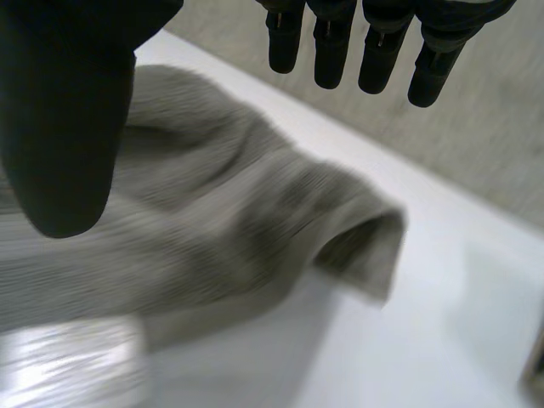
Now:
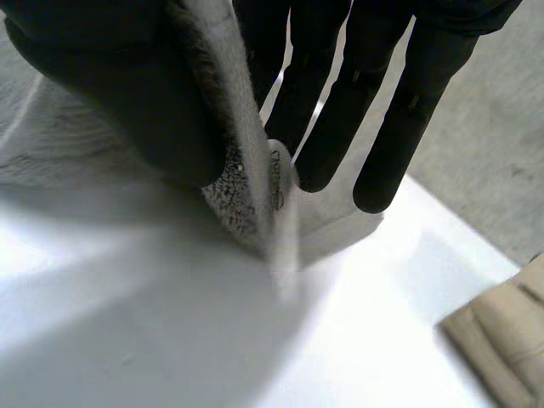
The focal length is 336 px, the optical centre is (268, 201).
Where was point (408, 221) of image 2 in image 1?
[449, 241]
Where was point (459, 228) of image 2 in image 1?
[492, 219]
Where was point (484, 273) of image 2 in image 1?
[534, 273]
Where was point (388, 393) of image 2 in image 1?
out of view
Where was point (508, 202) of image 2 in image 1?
[536, 180]
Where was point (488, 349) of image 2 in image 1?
out of view
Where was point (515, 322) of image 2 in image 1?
out of view
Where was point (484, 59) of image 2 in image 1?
[486, 39]
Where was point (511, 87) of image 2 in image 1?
[520, 64]
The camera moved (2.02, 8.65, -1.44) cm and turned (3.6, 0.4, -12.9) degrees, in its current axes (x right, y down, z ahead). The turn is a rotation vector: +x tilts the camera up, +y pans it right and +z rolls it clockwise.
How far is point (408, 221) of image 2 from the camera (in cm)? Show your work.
Match in image 1: (449, 241)
Lens distortion: small
Without the rotation = (449, 241) rotated by (-3.6, -0.4, 12.9) degrees = (432, 302)
Shift in y = 302 − 221 = 81 px
Pixels from centre = 302 − 201 = 101 px
Depth = (focal length × move down − pixels from centre × move ahead) / shift = (336 × 8.65 − 101 × (-1.44)) / 81 = (2906.4 − (-145.44)) / 81 = 3051.84 / 81 = 37.7 cm
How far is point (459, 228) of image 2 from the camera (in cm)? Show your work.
Match in image 1: (492, 219)
Lens distortion: small
Without the rotation = (492, 219) rotated by (-3.6, -0.4, 12.9) degrees = (479, 290)
Shift in y = 290 − 228 = 62 px
Pixels from centre = 290 − 201 = 89 px
Depth = (focal length × move down − pixels from centre × move ahead) / shift = (336 × 8.65 − 89 × (-1.44)) / 62 = (2906.4 − (-128.16)) / 62 = 3034.56 / 62 = 48.9 cm
